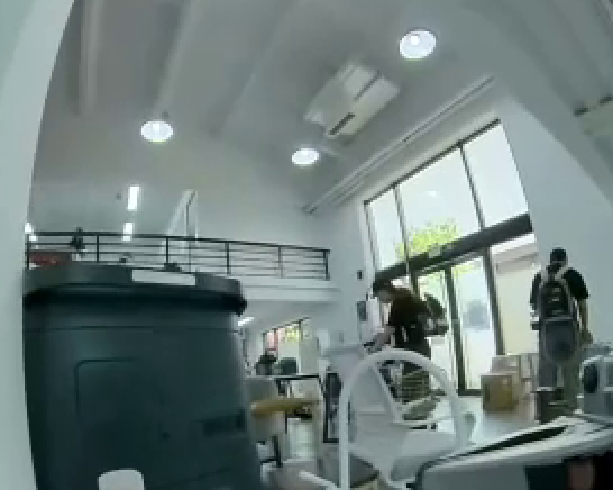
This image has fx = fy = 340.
depth from camera for the spot at pixel [342, 189]
=> 727 cm
Range to the spot at pixel [14, 194]?
=> 39 cm
Find the depth of the spot at pixel [187, 205].
=> 637 cm
distance from the spot at pixel [371, 378] to the spot at pixel [14, 194]?
=> 117 cm
